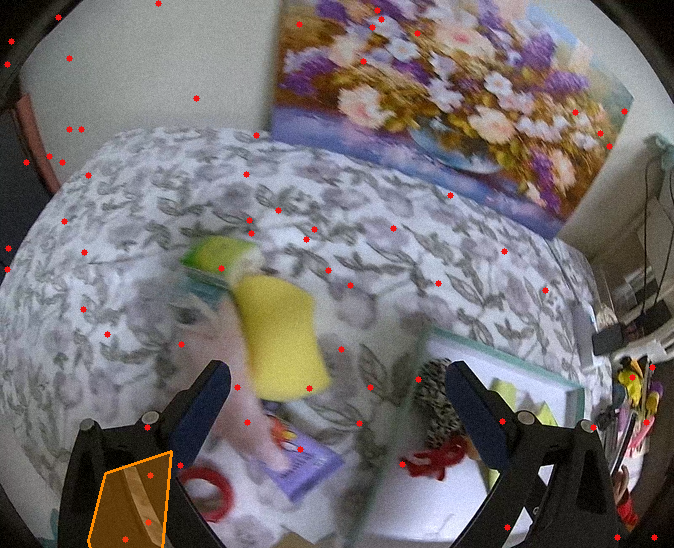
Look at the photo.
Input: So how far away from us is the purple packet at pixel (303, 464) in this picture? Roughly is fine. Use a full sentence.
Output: The camera's distance to the purple packet at pixel (303, 464) comes out to 7 inches.
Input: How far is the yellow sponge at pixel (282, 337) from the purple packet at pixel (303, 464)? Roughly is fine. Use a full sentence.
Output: Taking depth into account, the yellow sponge at pixel (282, 337) and the purple packet at pixel (303, 464) are 4 inches apart.
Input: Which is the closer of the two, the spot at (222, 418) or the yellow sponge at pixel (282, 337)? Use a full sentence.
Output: Of the spot at (222, 418) and the yellow sponge at pixel (282, 337), the one in front from the camera's view is the spot at (222, 418).
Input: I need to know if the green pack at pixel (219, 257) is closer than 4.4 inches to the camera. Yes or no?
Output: no
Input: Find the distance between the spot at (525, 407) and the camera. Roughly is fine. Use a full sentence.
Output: Along the camera's viewing axis, the spot at (525, 407) is 9 inches out.
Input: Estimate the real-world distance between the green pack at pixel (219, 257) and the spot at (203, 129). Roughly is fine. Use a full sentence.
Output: The Euclidean distance from the green pack at pixel (219, 257) to the spot at (203, 129) measures 16 inches.
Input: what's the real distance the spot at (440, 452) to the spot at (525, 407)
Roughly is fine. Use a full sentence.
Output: The actual distance between the spot at (440, 452) and the spot at (525, 407) is close to 6 inches.
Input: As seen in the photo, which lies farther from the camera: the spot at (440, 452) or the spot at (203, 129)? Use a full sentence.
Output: Ranking the spot at (440, 452) and the spot at (203, 129) by depth, the farther comes out as the spot at (203, 129).
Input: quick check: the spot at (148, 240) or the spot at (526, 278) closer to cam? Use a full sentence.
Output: Of the spot at (148, 240) and the spot at (526, 278), nearest the camera position is the spot at (148, 240).
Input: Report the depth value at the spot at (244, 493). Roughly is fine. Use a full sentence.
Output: The camera sees the spot at (244, 493) at a depth of 7 inches.
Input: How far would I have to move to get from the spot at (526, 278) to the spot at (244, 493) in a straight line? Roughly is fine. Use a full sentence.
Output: Measured in 3D, the distance from the spot at (526, 278) to the spot at (244, 493) is 18 inches.
